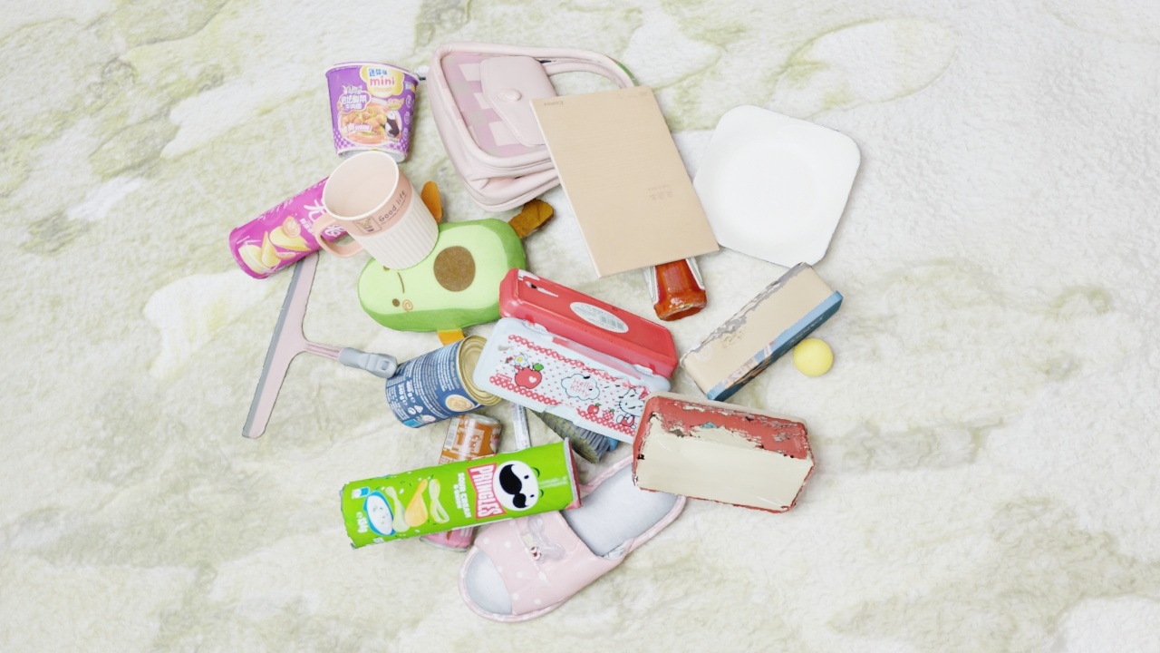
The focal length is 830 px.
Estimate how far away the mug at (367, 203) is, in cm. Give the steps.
Opposite edges: (312, 230), (438, 230)
True size ≈ 13.3 cm
Apparent size = 438 - 312 = 126 px
Distance = focal length × true size / apparent size = 830 × 13.3 / 126 = 87.6 cm
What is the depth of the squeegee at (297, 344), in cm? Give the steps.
Opposite edges: (242, 432), (397, 361)
True size ≈ 19.4 cm
Apparent size = √((397 - 242)² + (432 - 361)²) = 170 px
Distance = focal length × true size / apparent size = 830 × 19.4 / 170 = 94.7 cm
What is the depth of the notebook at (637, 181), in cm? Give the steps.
Opposite edges: (590, 92), (659, 264)
True size ≈ 19.8 cm
Apparent size = √((659 - 590)² + (264 - 92)²) = 185 px
Distance = focal length × true size / apparent size = 830 × 19.8 / 185 = 88.8 cm
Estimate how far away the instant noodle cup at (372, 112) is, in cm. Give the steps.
Opposite edges: (397, 66), (397, 162)
True size ≈ 11.4 cm
Apparent size = 162 - 66 = 96 px
Distance = focal length × true size / apparent size = 830 × 11.4 / 96 = 98.6 cm
